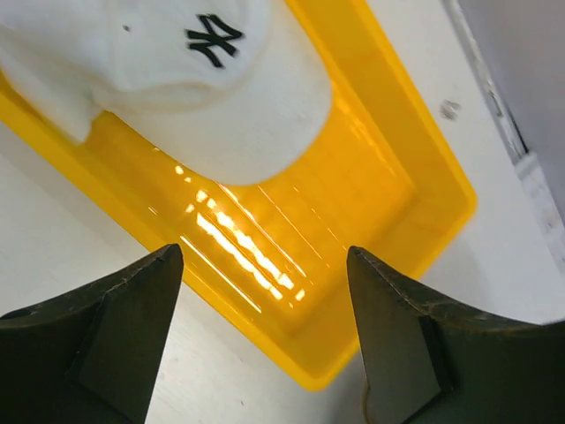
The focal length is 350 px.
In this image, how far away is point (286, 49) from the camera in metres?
0.272

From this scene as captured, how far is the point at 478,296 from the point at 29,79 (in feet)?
1.708

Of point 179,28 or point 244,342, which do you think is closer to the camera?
point 179,28

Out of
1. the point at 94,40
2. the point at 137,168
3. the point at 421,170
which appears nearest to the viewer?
the point at 94,40

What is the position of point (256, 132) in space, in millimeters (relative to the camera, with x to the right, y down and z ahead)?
(-16, -67, 278)

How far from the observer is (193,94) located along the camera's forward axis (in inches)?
9.47

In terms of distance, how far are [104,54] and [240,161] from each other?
122mm

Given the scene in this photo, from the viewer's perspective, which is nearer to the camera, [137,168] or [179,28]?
[179,28]

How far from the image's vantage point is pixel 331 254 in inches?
14.04

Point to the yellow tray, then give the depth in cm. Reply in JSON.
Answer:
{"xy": [379, 212], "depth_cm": 37.1}

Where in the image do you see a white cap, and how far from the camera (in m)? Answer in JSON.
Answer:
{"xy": [177, 80], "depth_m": 0.226}

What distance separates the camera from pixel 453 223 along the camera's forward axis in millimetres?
340

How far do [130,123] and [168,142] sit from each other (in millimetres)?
30

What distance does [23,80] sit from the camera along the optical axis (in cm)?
19.4

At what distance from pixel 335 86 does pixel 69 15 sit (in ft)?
0.731

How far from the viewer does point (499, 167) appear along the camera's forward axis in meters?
0.431

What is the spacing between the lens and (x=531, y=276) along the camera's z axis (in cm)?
49.1

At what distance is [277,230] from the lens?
33.2 cm

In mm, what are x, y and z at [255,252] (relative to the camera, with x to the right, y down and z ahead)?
(-19, 35, 327)
